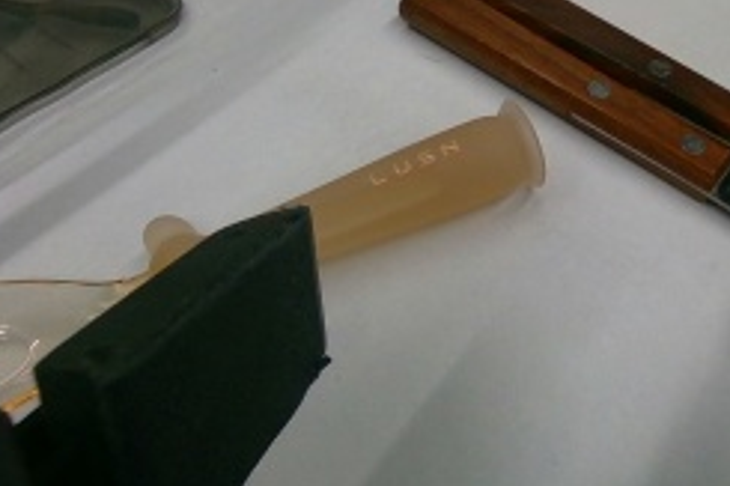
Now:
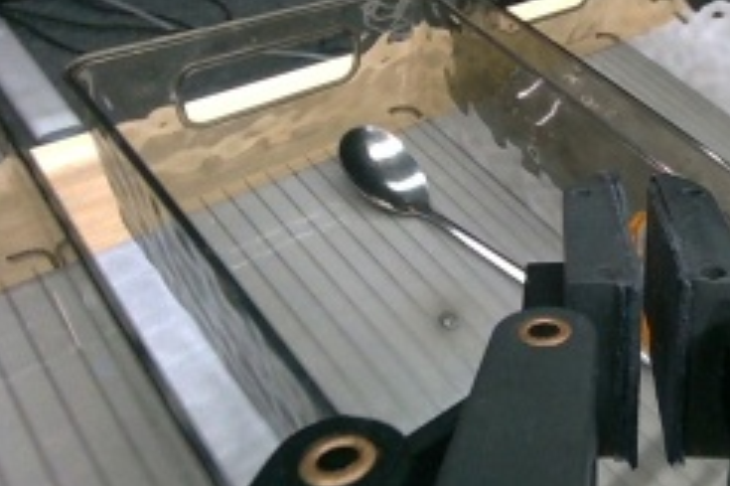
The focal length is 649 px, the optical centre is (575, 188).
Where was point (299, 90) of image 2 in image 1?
out of view
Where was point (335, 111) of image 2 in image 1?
out of view
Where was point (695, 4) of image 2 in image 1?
out of view
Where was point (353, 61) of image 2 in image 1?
out of view
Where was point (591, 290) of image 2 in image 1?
on the gripper
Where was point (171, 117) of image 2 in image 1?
out of view
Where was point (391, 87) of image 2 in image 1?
out of view
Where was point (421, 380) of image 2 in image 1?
out of view
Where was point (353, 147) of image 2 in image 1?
out of view
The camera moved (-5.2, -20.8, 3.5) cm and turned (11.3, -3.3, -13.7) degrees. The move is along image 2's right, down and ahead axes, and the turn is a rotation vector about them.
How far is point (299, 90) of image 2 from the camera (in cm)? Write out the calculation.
Same point in image 1: out of view, so can't triangulate
Depth by eye ~ 30.3 cm
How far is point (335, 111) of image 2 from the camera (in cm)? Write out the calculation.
Same point in image 1: out of view, so can't triangulate
Depth by eye ~ 32.3 cm
